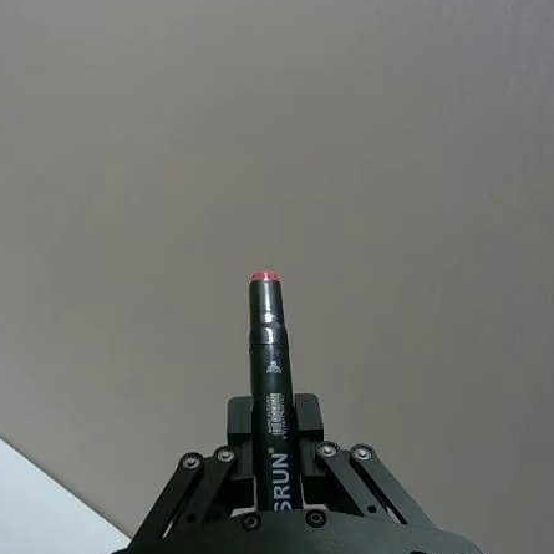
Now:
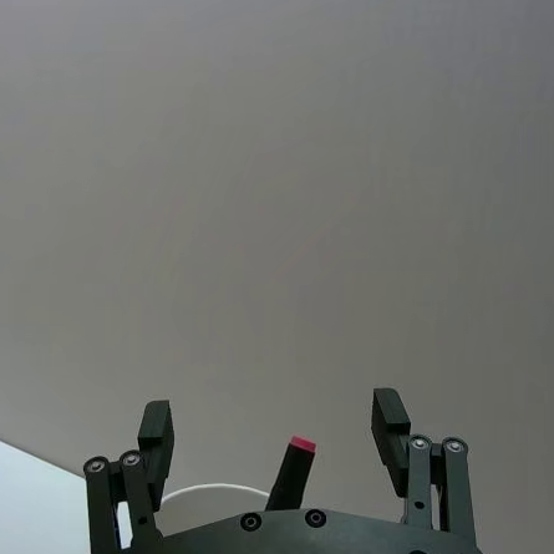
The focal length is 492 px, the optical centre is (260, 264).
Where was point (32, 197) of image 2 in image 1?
[91, 163]
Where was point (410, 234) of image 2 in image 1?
out of view
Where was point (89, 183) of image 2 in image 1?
[158, 152]
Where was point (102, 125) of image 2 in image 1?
[186, 83]
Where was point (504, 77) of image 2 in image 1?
out of view
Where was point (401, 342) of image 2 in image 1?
out of view
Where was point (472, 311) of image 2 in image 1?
out of view
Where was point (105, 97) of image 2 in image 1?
[194, 50]
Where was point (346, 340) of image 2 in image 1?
[479, 399]
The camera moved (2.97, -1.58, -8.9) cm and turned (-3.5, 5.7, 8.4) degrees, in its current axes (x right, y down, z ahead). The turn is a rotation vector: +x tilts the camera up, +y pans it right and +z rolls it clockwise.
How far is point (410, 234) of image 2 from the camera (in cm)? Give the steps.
Same point in image 1: out of view, so can't triangulate
Estimated depth: about 31.3 cm
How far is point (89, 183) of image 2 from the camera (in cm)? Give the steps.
Same point in image 1: (158, 152)
Lens distortion: small
Without the rotation = (158, 152) rotated by (3.5, -5.7, -8.4) degrees = (85, 137)
Parallax in y = 137 - 183 = -46 px
Pixels from centre = 137 - 264 = -127 px
Depth = (focal length * move down - pixels from centre * move ahead) / parallax = (492 * (-1.58) - (-127) * (-8.9)) / (-46) = (-777.36 - 1130.3) / (-46) = -1907.66 / (-46) = 41.5 cm
